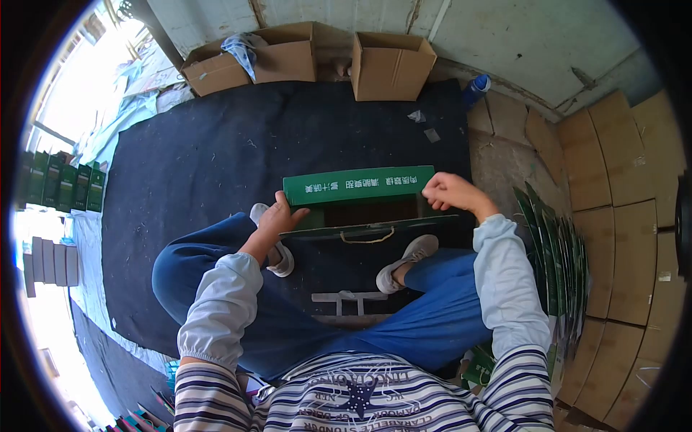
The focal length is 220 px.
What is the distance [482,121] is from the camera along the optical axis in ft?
2.50

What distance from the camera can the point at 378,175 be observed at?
18.77 inches

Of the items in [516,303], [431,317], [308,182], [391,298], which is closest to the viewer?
[516,303]

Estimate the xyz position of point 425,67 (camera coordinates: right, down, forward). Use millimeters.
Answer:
(245, -551, 600)

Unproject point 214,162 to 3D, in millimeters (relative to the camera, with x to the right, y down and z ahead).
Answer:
(-539, -243, 707)

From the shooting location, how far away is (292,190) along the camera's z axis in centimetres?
46.9

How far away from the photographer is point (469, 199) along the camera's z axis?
343 millimetres

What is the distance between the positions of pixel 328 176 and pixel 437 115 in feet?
1.87

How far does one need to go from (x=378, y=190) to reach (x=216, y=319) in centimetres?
39.5

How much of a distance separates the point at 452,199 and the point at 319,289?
1.674ft

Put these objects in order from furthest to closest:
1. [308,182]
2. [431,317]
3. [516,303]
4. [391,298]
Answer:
[391,298] > [308,182] > [431,317] > [516,303]

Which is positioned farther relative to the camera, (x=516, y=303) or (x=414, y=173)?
(x=414, y=173)

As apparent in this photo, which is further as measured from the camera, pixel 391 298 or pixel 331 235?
pixel 391 298

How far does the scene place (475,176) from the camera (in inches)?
31.43

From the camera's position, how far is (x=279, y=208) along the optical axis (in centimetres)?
43.4

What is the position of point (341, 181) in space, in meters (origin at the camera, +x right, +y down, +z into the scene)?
(-0.029, -0.095, 0.474)

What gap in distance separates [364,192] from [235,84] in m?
0.78

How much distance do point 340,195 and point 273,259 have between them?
28.6cm

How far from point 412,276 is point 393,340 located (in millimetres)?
229

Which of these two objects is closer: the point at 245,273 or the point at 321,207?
the point at 245,273

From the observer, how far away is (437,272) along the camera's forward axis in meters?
0.47

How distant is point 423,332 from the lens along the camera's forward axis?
369mm

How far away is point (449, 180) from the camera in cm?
38.3
